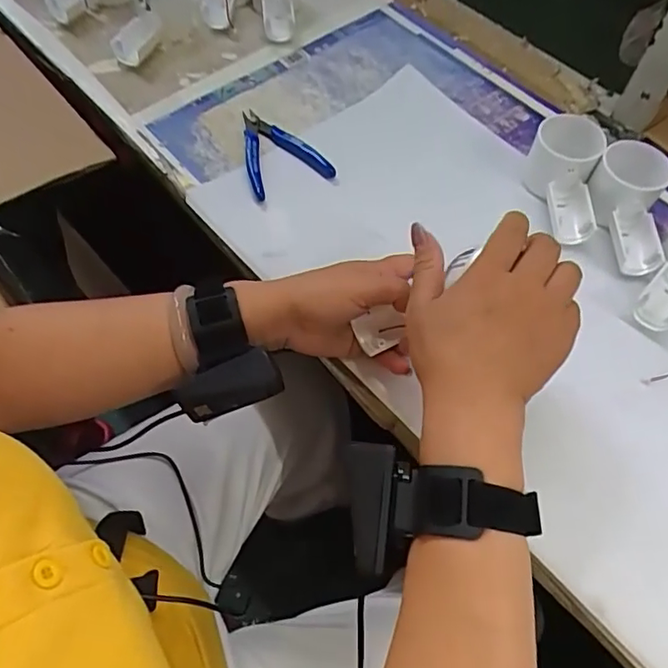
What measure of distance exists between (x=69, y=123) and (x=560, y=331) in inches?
19.49

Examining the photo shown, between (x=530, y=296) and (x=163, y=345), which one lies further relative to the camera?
(x=163, y=345)

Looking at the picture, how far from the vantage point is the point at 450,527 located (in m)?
0.279

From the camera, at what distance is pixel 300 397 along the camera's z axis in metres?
0.630

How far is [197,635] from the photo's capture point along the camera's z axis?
413mm

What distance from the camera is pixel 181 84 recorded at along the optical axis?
23.24 inches

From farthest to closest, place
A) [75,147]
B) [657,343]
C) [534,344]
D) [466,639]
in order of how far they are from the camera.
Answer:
1. [75,147]
2. [657,343]
3. [534,344]
4. [466,639]

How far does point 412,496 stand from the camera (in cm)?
30.5

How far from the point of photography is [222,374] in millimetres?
388

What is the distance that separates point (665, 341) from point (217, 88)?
0.488 meters

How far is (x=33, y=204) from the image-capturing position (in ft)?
3.764

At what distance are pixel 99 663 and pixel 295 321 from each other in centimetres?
22.8

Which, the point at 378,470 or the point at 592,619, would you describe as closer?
the point at 378,470

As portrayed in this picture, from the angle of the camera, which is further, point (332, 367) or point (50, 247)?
point (50, 247)

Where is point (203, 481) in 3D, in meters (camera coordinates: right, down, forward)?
(-0.130, 0.147, 0.564)

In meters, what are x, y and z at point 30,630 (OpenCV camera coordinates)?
(-0.123, 0.120, 0.228)

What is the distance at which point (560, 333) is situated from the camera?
32.7 cm

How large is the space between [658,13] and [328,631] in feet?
2.087

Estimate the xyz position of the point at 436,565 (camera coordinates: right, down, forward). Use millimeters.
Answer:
(51, 115, 283)

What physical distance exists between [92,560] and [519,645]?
0.205 m

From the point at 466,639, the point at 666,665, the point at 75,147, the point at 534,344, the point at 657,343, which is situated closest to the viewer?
the point at 466,639

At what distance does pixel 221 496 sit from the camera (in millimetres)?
577

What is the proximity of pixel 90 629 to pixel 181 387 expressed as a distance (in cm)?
17.2
